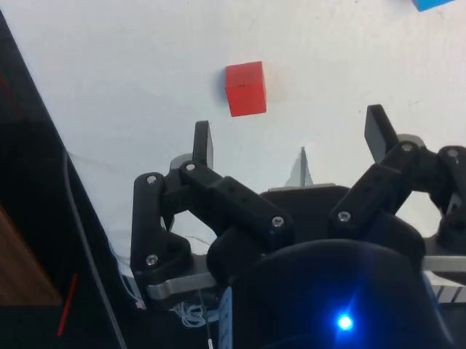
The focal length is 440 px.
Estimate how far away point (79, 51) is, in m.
0.589
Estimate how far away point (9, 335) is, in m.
1.105
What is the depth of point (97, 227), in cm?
92.5
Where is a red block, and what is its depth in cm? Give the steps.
Location: (245, 87)
Edges: (242, 64), (249, 114)
Apparent size = √((249 - 242)² + (114 - 64)²) = 50 px
True size ≈ 6.6 cm
Distance = focal length · true size / apparent size = 440 · 6.6 / 50 = 58.1 cm
